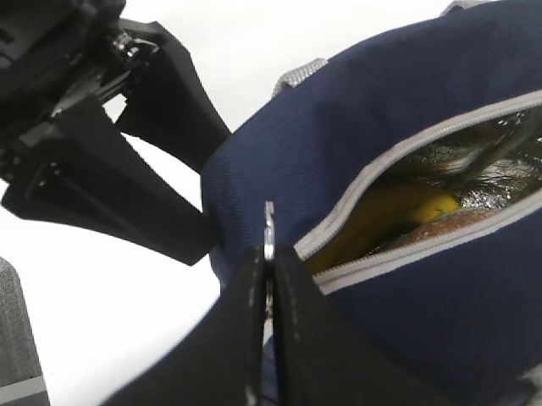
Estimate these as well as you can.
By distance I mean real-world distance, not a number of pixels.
Q: Between the point at (x=28, y=230) and the point at (x=235, y=348), how far is it? Roughly is fine.
A: 42 cm.
Q: In this image, which is closer: the point at (x=165, y=276) or the point at (x=350, y=343)?
A: The point at (x=350, y=343).
Q: Quick one: depth of the point at (x=28, y=230)? Roughly is fine.
A: 41 cm.
Q: I'd like to know the distance between the point at (x=297, y=375) and the point at (x=31, y=230). Roughly is fine.
A: 43 cm.
Q: How far is the point at (x=165, y=276) from the point at (x=350, y=343)? Roughly is fine.
A: 33 cm.
